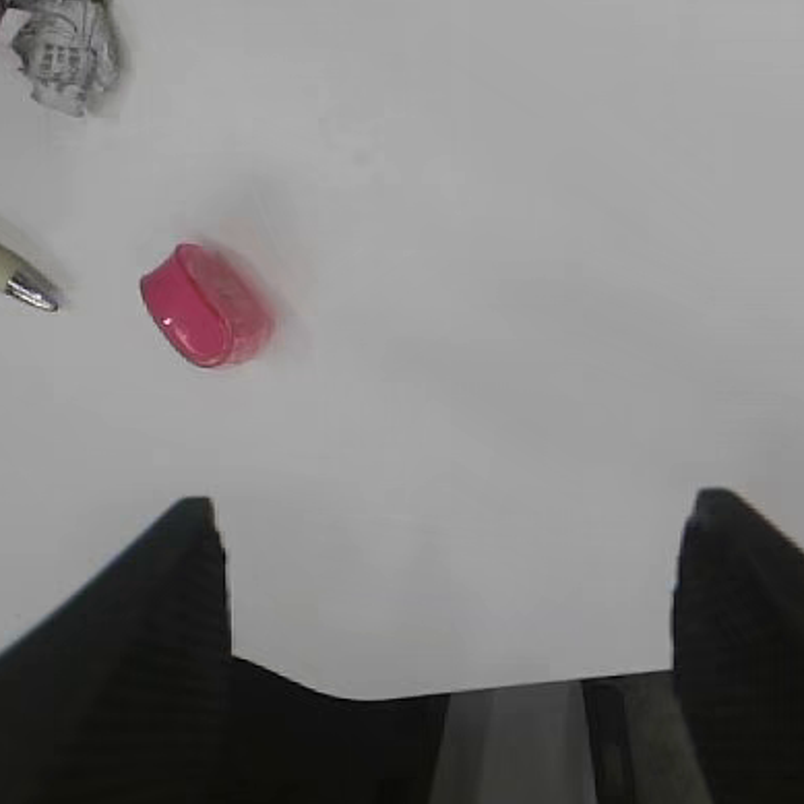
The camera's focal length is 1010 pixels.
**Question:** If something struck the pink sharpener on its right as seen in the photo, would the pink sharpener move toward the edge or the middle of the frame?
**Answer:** The edge

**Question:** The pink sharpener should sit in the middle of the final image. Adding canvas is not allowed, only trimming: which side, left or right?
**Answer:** Right

